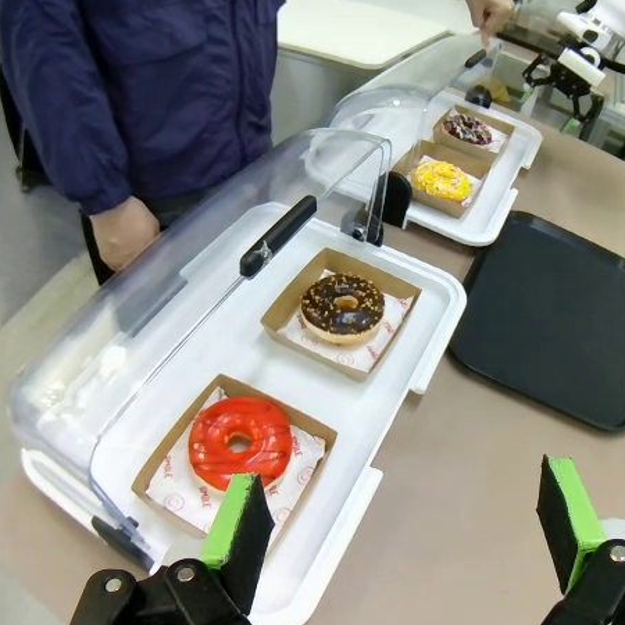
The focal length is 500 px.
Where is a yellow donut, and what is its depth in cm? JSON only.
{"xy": [440, 179], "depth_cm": 74.0}
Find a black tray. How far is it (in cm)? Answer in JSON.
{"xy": [552, 327], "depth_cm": 62.3}
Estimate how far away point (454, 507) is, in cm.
45.0
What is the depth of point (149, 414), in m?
0.456
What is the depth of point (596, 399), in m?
0.559
